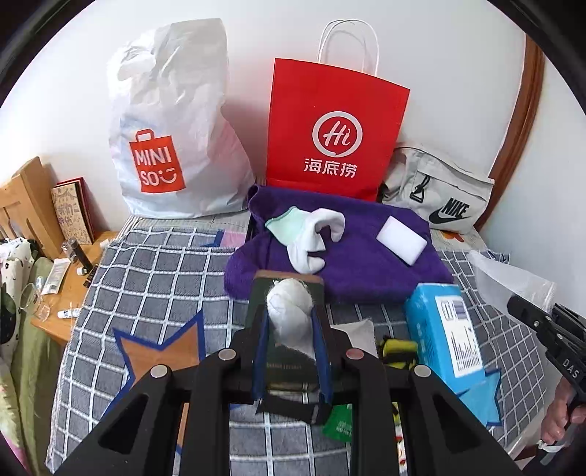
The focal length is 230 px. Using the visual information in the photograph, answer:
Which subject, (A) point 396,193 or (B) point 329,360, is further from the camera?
(A) point 396,193

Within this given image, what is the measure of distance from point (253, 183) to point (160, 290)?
0.25 metres

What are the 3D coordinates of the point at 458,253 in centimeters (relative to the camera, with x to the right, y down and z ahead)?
(39.3, -0.2, 41.6)

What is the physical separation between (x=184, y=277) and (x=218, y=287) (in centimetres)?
5.4

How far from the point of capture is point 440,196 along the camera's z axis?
39.7 centimetres

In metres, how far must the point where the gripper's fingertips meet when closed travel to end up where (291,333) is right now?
0.02

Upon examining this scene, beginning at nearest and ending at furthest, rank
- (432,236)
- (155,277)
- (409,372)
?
(409,372) < (155,277) < (432,236)

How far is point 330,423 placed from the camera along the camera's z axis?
0.18 meters

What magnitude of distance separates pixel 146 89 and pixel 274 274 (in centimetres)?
28.2

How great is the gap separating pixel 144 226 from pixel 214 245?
0.15 meters

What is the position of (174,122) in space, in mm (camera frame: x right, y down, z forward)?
(-144, -165, 219)

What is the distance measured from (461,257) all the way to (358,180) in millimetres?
302

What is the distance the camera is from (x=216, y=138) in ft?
0.87

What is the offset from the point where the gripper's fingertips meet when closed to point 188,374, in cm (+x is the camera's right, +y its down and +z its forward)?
(-3.8, 1.1, -6.0)

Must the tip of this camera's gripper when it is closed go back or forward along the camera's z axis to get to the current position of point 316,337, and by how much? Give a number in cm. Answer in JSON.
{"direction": "back", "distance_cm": 2.9}

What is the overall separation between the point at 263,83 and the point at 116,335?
19.03 inches

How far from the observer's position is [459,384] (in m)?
0.17

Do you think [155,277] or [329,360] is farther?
[155,277]

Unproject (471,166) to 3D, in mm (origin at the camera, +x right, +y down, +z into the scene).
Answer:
(558, -269, 480)

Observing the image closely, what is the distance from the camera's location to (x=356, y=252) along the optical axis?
14.32 inches

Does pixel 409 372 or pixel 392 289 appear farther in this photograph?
pixel 392 289

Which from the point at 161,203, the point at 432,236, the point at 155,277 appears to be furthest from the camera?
the point at 432,236

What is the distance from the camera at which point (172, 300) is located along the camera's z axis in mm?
267

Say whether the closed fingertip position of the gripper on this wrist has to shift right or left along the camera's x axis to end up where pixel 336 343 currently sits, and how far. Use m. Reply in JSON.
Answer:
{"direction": "right", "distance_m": 0.020}

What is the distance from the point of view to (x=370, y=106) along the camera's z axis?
28.9 centimetres

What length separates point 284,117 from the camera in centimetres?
30.9

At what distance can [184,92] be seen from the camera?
19.9cm
